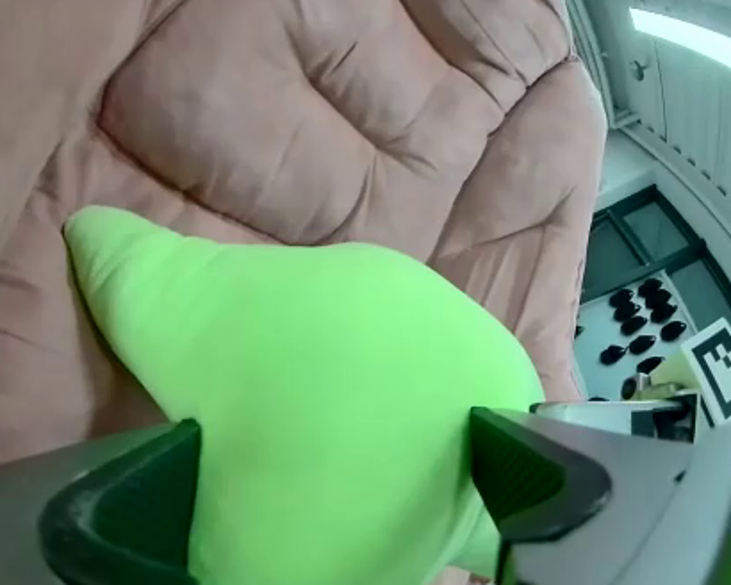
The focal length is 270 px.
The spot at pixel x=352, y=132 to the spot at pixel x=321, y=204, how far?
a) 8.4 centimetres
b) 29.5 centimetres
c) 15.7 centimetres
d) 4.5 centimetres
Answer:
a)
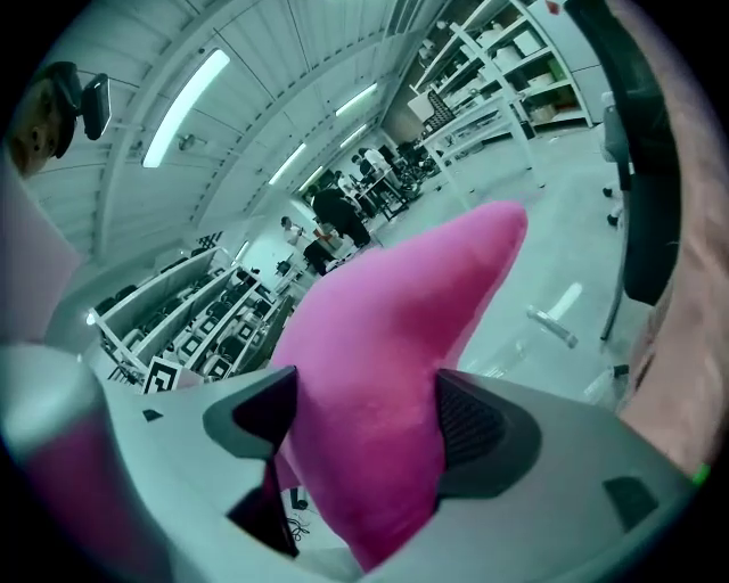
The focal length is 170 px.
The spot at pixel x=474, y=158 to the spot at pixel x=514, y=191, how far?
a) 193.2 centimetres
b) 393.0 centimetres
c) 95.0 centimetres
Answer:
a)
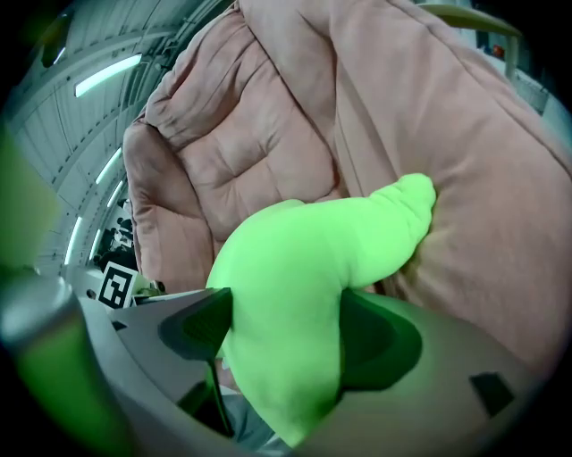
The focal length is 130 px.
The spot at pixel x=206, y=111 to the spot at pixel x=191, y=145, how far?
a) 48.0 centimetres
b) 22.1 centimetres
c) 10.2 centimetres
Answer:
c)
